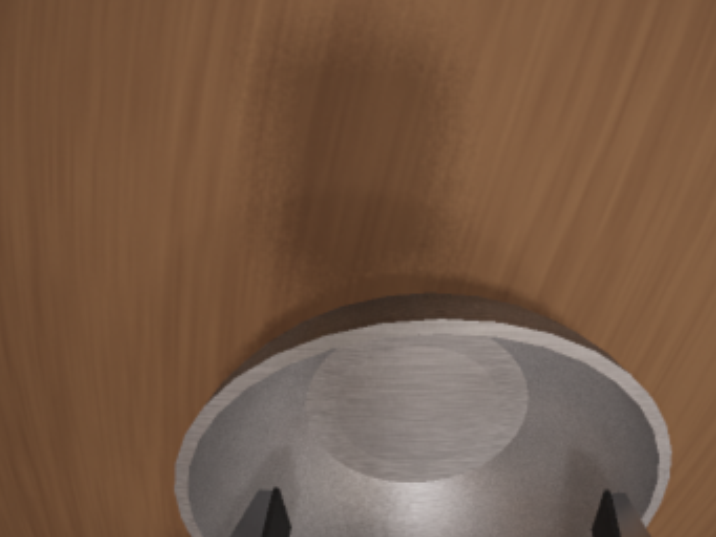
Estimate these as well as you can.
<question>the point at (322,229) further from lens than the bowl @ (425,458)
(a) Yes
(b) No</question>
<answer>(b) No</answer>
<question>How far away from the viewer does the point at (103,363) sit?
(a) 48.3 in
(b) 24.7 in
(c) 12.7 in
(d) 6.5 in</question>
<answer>(d) 6.5 in</answer>
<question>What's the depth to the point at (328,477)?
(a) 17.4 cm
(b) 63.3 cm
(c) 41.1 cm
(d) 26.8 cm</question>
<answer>(a) 17.4 cm</answer>
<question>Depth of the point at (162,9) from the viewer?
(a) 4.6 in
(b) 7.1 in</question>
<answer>(a) 4.6 in</answer>
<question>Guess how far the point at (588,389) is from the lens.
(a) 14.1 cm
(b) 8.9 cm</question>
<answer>(a) 14.1 cm</answer>
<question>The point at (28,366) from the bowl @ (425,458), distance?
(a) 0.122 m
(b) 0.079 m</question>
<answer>(a) 0.122 m</answer>
